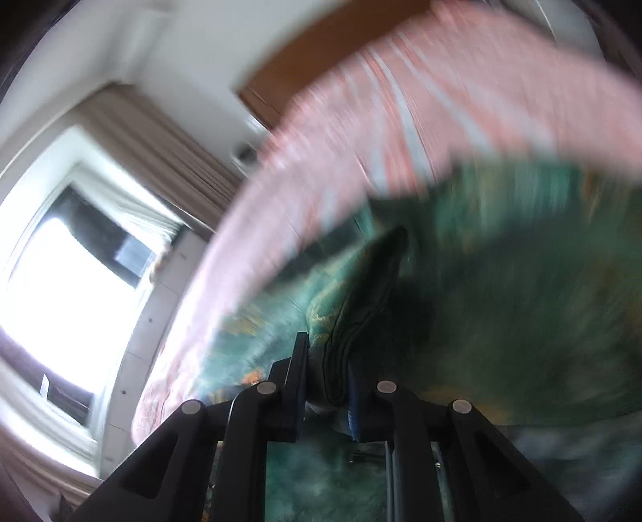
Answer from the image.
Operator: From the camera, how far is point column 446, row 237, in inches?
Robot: roughly 8.5 inches
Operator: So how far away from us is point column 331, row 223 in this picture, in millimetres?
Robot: roughly 420 millimetres
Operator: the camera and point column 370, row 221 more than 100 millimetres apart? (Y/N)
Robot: Y
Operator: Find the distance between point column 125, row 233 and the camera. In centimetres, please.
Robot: roughly 199.1 centimetres
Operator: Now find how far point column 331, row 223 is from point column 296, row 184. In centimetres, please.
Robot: roughly 32.4 centimetres
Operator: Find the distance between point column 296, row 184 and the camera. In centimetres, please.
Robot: roughly 67.8 centimetres
